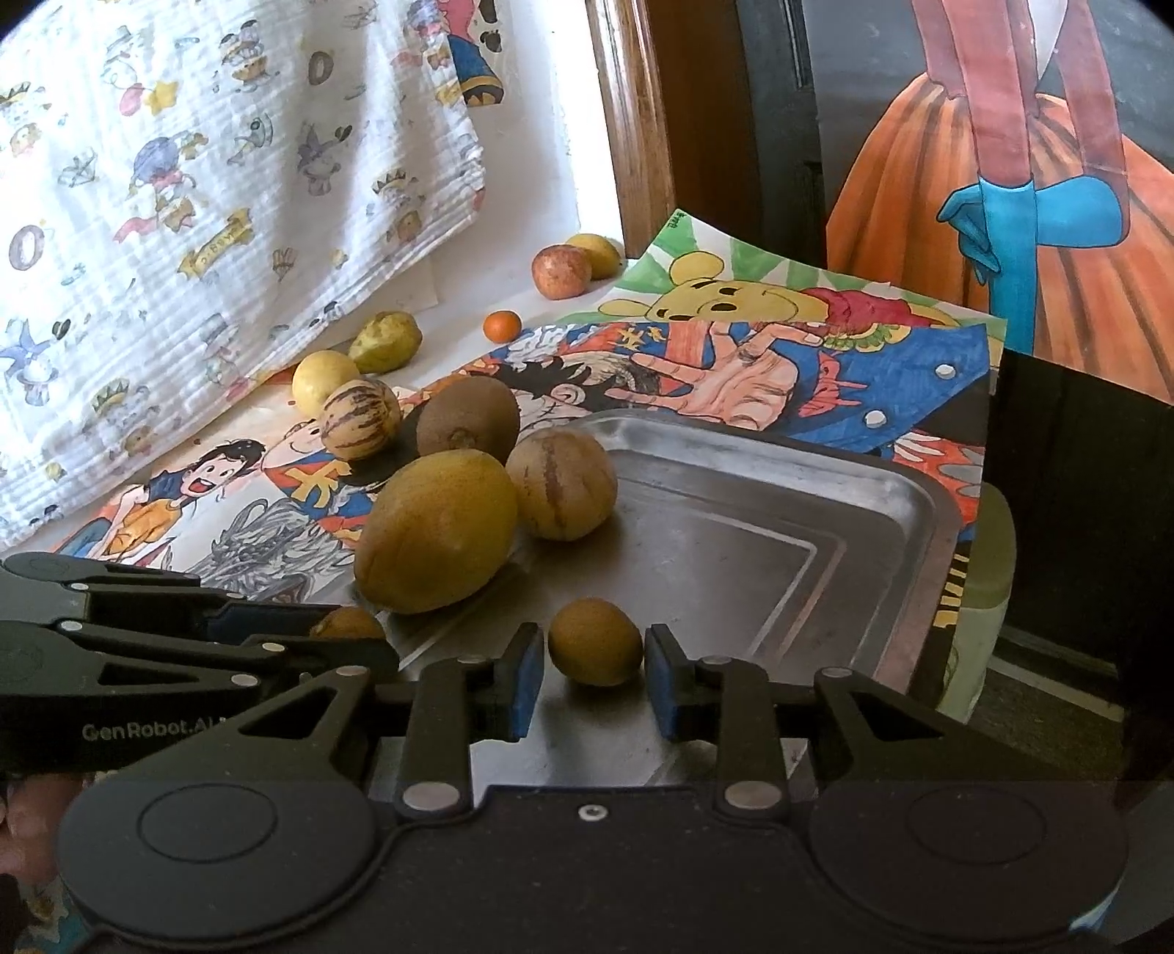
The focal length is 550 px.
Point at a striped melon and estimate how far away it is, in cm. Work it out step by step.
Pixel: (560, 484)
Edge pixels: (548, 429), (579, 538)
Size in pixels = √((579 − 548)² + (538 − 429)²) = 113 px
True size ≈ 4.7 cm
Distance = focal length × true size / size in pixels = 550 × 4.7 / 113 = 22.9 cm
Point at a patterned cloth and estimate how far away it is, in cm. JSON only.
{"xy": [184, 183], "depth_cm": 27.4}
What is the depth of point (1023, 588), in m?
0.680
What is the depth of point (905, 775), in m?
0.053
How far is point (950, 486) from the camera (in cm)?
20.2
